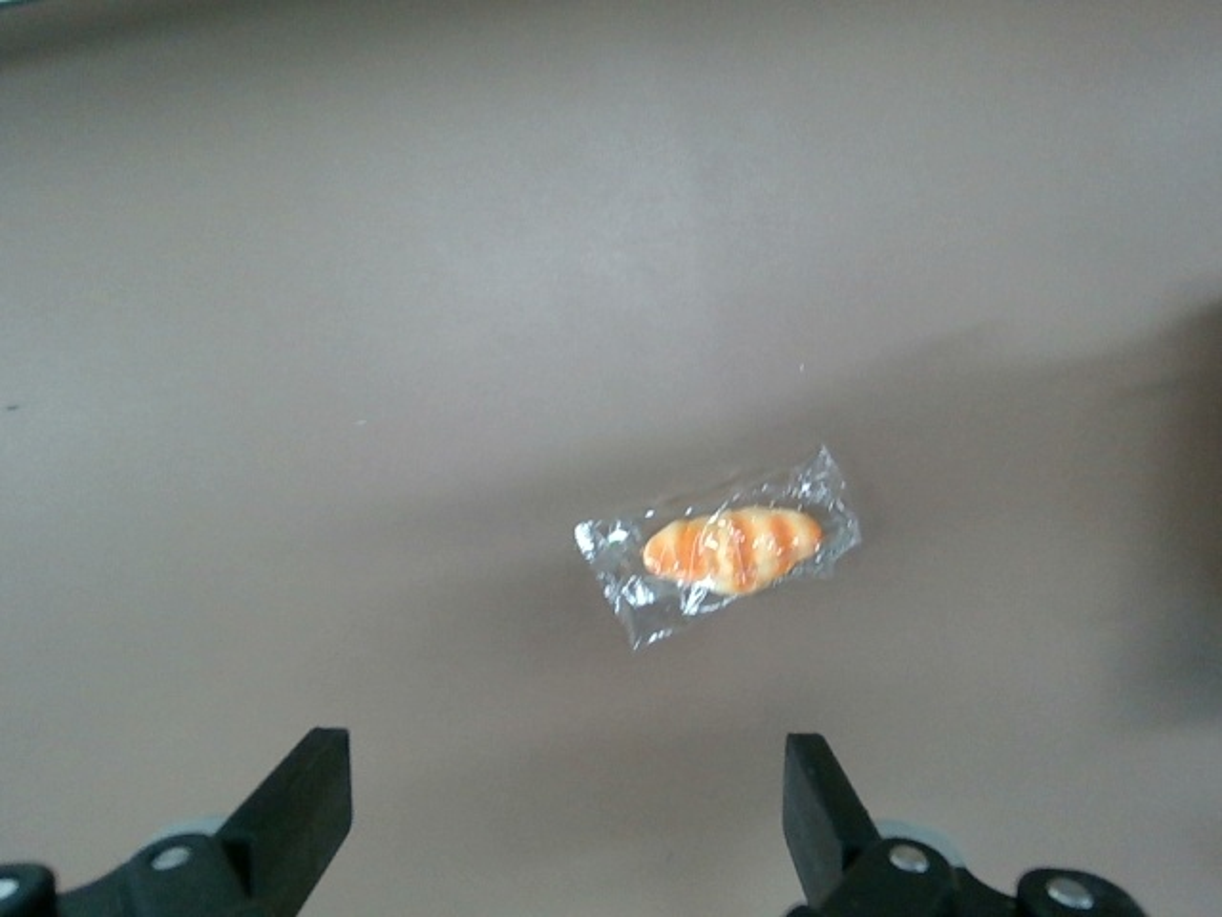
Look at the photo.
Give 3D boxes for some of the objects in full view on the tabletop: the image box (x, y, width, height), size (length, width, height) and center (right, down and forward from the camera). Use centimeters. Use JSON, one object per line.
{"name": "plastic wrapped bread", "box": [575, 449, 286, 199], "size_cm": [20.7, 10.5, 3.0], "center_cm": [8.8, 7.1, 56.9]}

